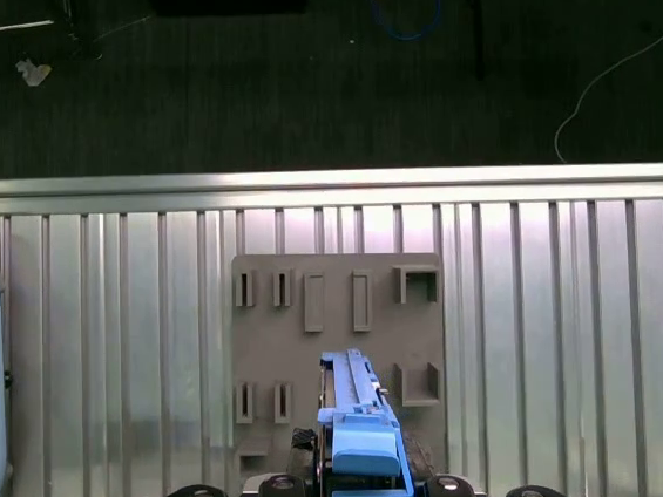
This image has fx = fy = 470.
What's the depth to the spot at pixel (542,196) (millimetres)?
~472 mm

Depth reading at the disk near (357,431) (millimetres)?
~120 mm

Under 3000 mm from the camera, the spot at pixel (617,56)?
yes

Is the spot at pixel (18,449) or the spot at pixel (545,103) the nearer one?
the spot at pixel (18,449)

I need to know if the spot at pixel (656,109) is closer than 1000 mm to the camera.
no

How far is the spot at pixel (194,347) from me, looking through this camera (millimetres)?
~460 mm

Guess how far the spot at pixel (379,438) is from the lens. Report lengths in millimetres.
~117 mm

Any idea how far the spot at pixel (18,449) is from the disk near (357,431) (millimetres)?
~488 mm

